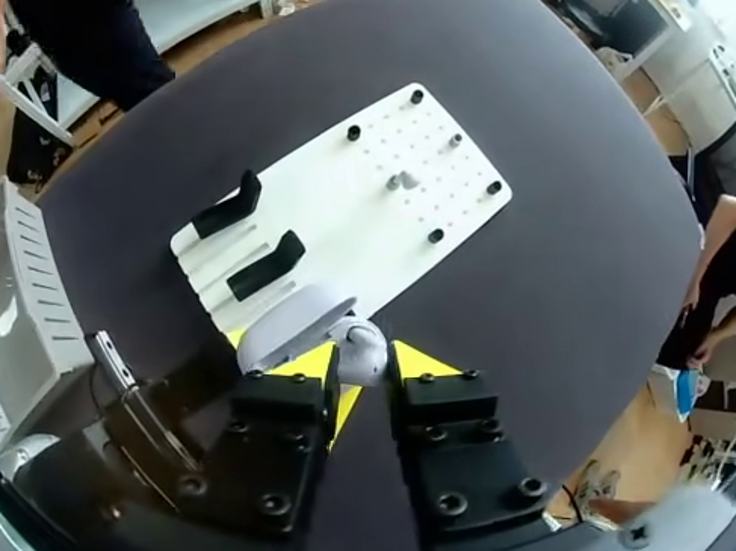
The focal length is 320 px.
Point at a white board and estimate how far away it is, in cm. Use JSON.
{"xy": [364, 233], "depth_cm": 27.5}
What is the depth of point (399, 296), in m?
0.27
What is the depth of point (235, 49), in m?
0.31
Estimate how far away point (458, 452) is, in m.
0.06
